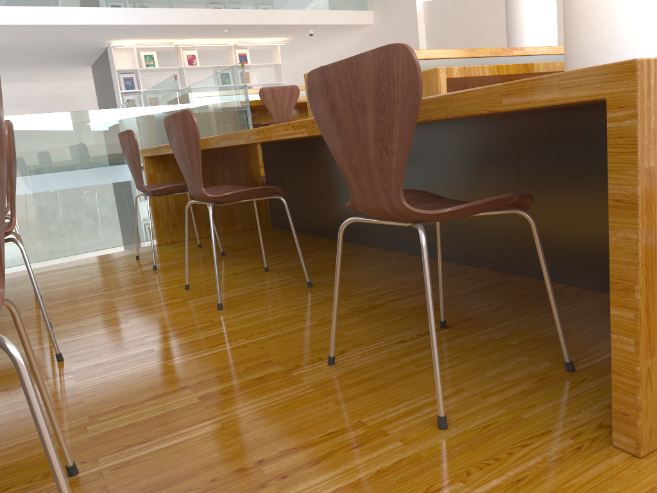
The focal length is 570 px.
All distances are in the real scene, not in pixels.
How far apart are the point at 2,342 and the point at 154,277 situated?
2.05m

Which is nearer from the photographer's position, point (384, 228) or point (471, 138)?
point (471, 138)

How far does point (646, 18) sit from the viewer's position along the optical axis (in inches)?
70.5

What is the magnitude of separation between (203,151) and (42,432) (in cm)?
316

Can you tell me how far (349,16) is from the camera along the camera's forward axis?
30.6ft

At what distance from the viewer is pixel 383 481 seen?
2.98 ft

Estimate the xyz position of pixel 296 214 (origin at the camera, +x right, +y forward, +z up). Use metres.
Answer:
(-0.19, 3.45, 0.19)

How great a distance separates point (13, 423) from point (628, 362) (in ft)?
4.11

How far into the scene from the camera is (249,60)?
32.4ft

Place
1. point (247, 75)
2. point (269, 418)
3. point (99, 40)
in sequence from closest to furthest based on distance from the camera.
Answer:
point (269, 418), point (99, 40), point (247, 75)

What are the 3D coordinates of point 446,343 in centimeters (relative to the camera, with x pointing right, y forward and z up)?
(30, 145, -25)

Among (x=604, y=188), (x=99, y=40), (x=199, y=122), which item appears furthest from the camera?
(x=99, y=40)

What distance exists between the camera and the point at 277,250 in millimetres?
2982

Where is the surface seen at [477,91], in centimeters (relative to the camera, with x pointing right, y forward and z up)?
(27, 104, 28)

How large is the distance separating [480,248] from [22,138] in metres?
2.56

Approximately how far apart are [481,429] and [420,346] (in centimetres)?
43

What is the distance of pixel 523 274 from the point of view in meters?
1.98

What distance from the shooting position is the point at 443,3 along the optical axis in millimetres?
8258

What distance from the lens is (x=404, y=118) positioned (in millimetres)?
1005

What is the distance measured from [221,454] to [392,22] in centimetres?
909

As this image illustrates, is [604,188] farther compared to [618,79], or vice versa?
[604,188]

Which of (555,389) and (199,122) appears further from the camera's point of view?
(199,122)

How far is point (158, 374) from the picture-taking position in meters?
1.46
